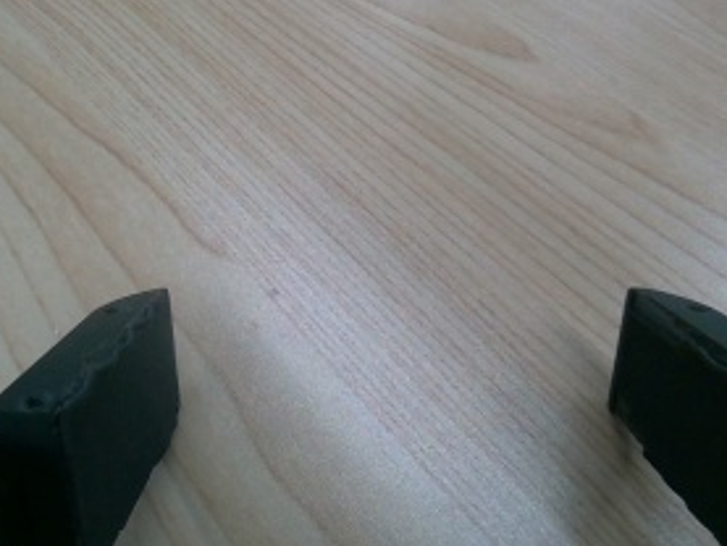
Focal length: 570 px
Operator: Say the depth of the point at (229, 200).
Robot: 12.3cm or so.
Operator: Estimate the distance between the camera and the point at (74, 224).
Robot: Approximately 12.0cm.
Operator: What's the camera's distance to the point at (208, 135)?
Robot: The depth is 13.3cm.
